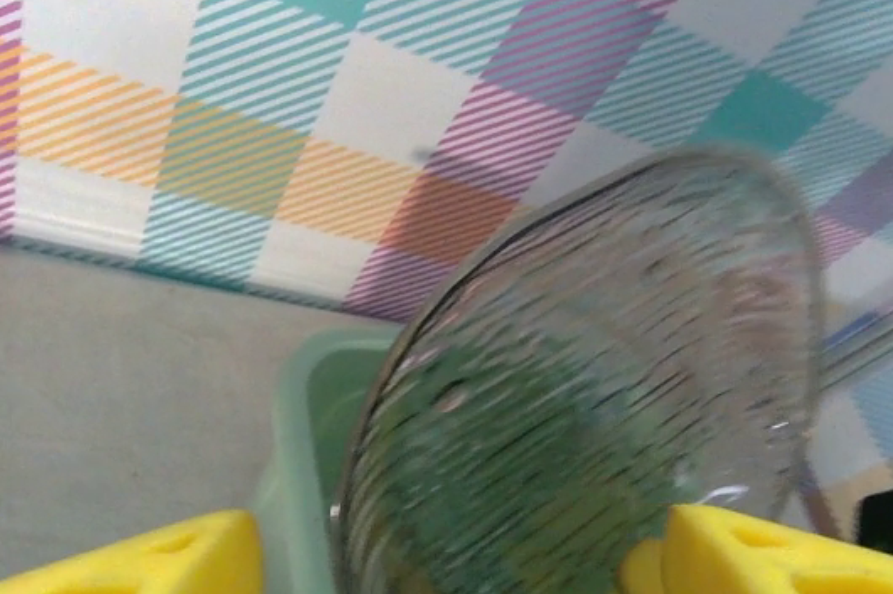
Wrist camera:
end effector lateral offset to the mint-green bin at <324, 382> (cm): left by 7
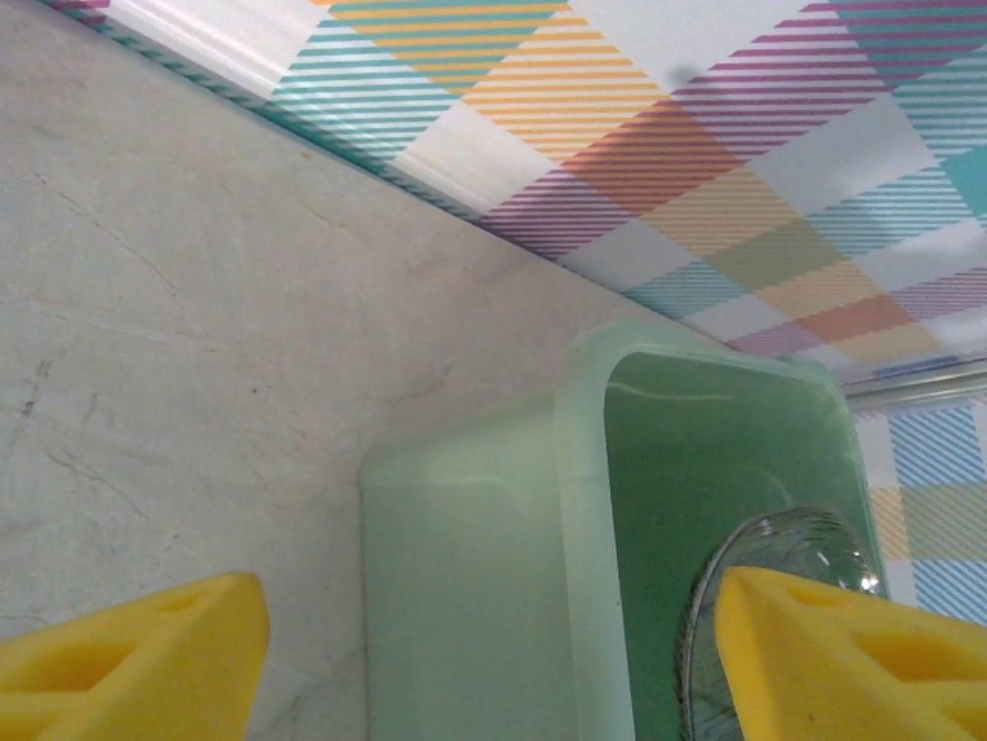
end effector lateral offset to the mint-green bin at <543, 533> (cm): right by 2
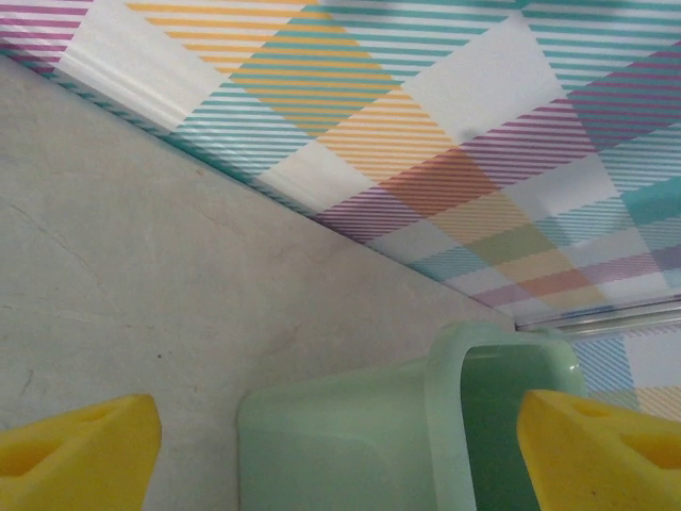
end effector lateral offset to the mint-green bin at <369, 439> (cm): right by 2
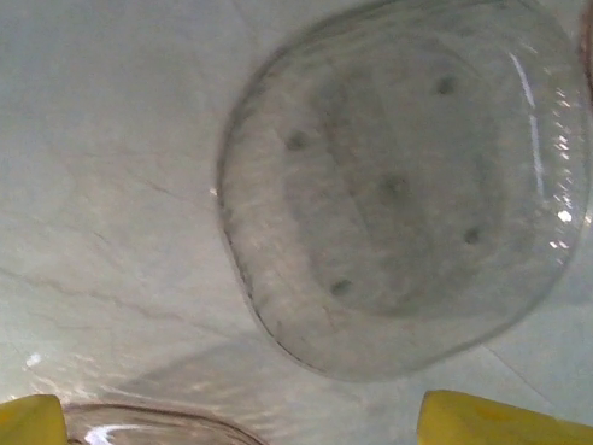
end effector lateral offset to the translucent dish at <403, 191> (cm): right by 7
